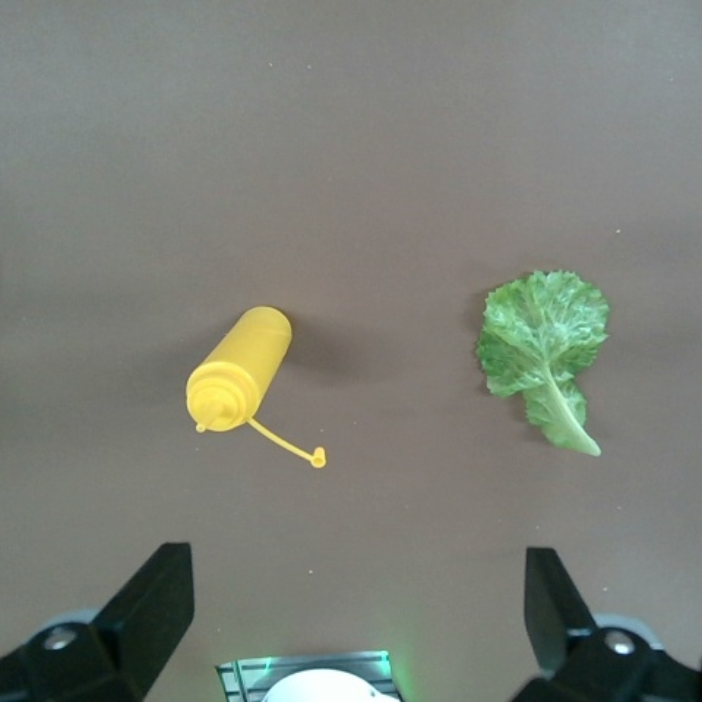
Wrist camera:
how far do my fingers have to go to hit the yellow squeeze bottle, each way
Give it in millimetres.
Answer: 97 mm left, 16 mm up, 196 mm forward
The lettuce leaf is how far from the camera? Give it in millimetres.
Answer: about 484 mm
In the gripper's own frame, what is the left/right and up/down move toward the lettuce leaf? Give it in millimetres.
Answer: 134 mm right, 37 mm up
